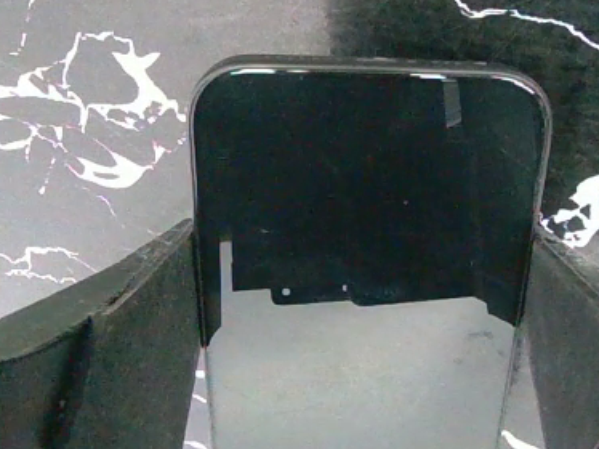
What is the fingertip distance to the black phone?
A) 13 millimetres
B) 28 millimetres
Answer: B
